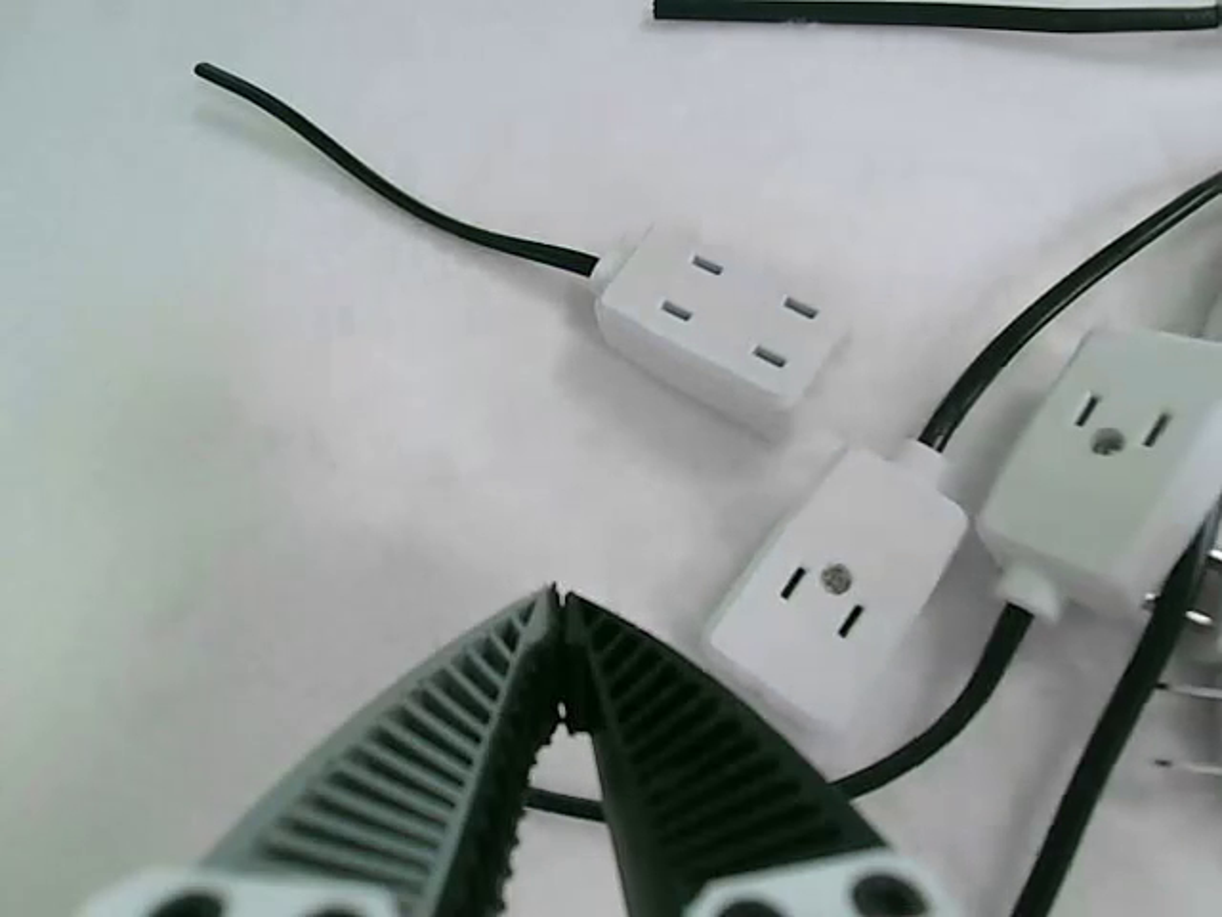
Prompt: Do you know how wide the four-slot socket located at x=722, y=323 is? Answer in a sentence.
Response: The four-slot socket located at x=722, y=323 is approximately 25 mm in width.

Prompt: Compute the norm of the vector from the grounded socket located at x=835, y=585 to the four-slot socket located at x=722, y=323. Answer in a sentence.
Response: The Euclidean distance from the grounded socket located at x=835, y=585 to the four-slot socket located at x=722, y=323 measures 49 mm.

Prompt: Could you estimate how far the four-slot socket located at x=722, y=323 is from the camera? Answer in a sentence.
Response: The four-slot socket located at x=722, y=323 has a depth from the camera of 155 mm.

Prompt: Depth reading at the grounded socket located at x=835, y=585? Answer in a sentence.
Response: Measured from the camera, the grounded socket located at x=835, y=585 is 141 mm away.

